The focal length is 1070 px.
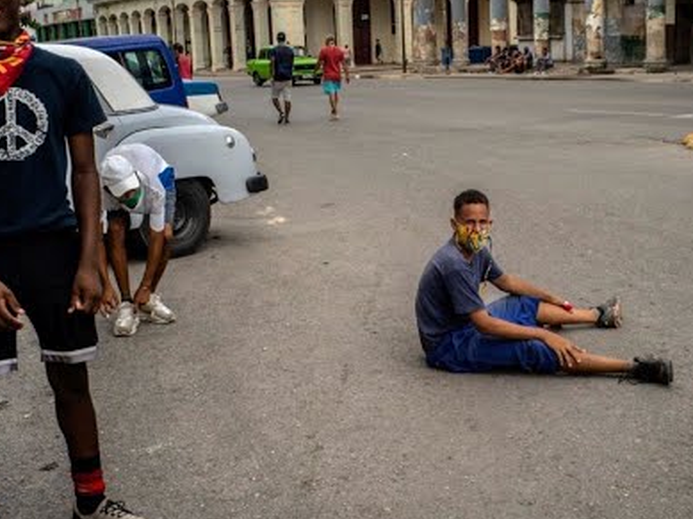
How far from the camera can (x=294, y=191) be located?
11923mm

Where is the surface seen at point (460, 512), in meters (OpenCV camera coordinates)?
(0.40, 0.88, 3.73)

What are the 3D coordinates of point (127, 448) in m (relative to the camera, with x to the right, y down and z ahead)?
(-0.91, 0.79, 4.57)

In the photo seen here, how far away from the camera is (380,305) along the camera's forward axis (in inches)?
265

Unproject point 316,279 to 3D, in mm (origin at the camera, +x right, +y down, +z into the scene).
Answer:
(-211, 138, 7584)

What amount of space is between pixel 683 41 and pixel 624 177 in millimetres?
28629

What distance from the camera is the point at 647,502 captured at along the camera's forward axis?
371cm

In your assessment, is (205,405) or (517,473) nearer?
(517,473)

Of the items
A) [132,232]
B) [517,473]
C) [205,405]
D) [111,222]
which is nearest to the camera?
[517,473]

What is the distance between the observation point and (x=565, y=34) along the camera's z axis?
145 feet

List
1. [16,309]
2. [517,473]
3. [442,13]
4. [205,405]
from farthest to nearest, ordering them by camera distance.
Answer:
1. [442,13]
2. [205,405]
3. [517,473]
4. [16,309]

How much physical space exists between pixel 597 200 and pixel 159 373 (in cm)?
566

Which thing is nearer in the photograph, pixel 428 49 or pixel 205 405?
pixel 205 405

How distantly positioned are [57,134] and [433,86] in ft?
103

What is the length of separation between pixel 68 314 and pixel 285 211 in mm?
7075

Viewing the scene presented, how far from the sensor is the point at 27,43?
351 cm

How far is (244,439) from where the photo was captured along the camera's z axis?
4592 mm

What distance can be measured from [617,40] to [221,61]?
1302 inches

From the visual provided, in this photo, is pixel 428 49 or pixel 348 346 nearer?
pixel 348 346

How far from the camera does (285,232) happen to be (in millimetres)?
9448

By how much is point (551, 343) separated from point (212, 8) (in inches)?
2505

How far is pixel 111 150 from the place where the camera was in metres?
7.54

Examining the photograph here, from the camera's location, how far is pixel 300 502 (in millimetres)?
3919
